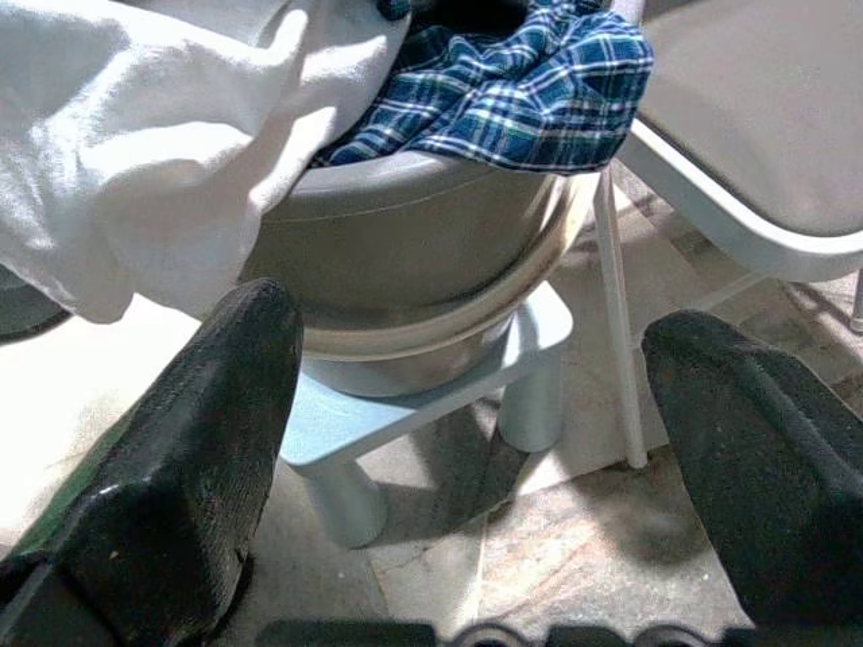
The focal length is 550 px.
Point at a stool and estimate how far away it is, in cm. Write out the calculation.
Location: (333, 427)
Edge pixels: (301, 475), (569, 335)
Size in pixels = √((569 - 301)² + (475 - 335)²) = 302 px
Actual size ≈ 27.0 cm
Distance = focal length · actual size / size in pixels = 550 · 27.0 / 302 = 49.2 cm
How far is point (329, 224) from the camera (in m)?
0.217
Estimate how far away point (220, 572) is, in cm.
7.0
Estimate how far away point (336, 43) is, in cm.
19.6
